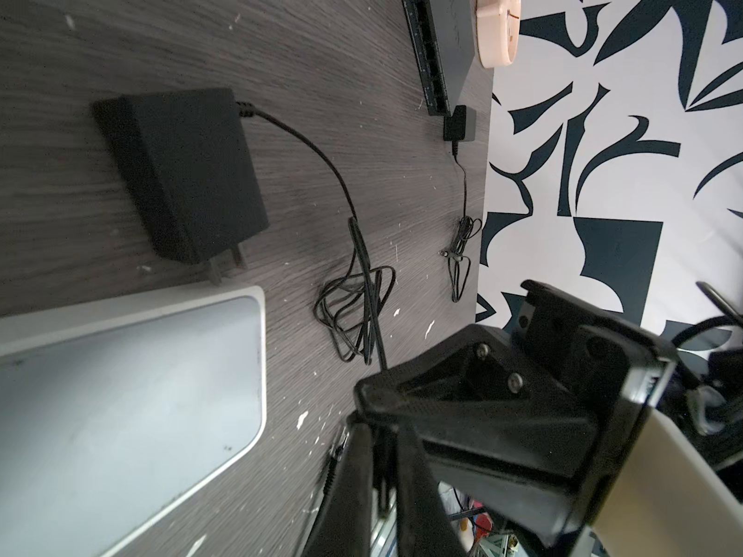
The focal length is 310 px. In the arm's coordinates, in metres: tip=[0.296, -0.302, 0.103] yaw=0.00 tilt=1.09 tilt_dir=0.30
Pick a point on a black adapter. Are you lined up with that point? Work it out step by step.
Black adapter: pixel (185, 168)
Going straight down, the gripper lands at: (230, 385)
Gap right in the picture: about -0.012 m
Gap up in the picture: about 0.077 m
Picture right, in the arm's axes = (cos(yaw), sin(yaw)) = (cos(0.00), sin(0.00)) = (1.000, 0.000)
Picture up, in the arm's axes = (-sin(yaw), cos(yaw)) = (0.000, 1.000)
Move = gap right * picture right + gap up * picture up = -0.012 * (1.000, 0.000) + 0.077 * (0.000, 1.000) = (-0.012, 0.077) m
Goal = tip + move = (0.296, -0.302) + (-0.012, 0.077) = (0.284, -0.225) m
Length of the move = sqrt((-0.012)^2 + 0.077^2) = 0.078 m
Lined up (within 0.02 m)? 0.078 >= 0.02, so no
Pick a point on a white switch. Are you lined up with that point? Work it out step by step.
White switch: pixel (93, 410)
Going straight down, the gripper lands at: (230, 385)
Gap right in the picture: about -0.041 m
Gap up in the picture: about 0.015 m (measured in the arm's xy plane; from this camera angle, the point appears below the landing spot)
Picture right, in the arm's axes = (cos(yaw), sin(yaw)) = (cos(0.00), sin(0.00)) = (1.000, 0.000)
Picture up, in the arm's axes = (-sin(yaw), cos(yaw)) = (0.000, 1.000)
Move = gap right * picture right + gap up * picture up = -0.041 * (1.000, 0.000) + 0.015 * (0.000, 1.000) = (-0.041, 0.015) m
Goal = tip + move = (0.296, -0.302) + (-0.041, 0.015) = (0.255, -0.287) m
Length of the move = sqrt((-0.041)^2 + 0.015^2) = 0.044 m
Lined up (within 0.02 m)? 0.044 >= 0.02, so no
